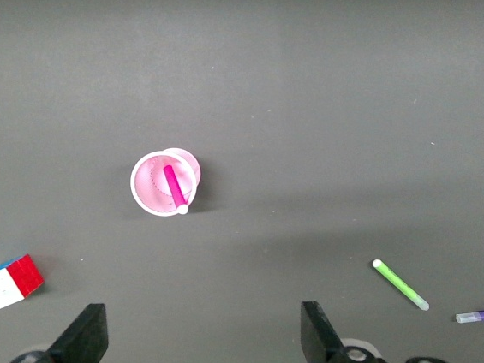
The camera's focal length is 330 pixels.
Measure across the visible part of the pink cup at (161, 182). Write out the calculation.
Real span ≈ 9.4 cm
Edges: (130, 182), (199, 182)
Span in the image = 199 − 130 = 69 px
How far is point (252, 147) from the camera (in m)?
0.535
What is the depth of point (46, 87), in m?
0.520
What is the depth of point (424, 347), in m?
0.612
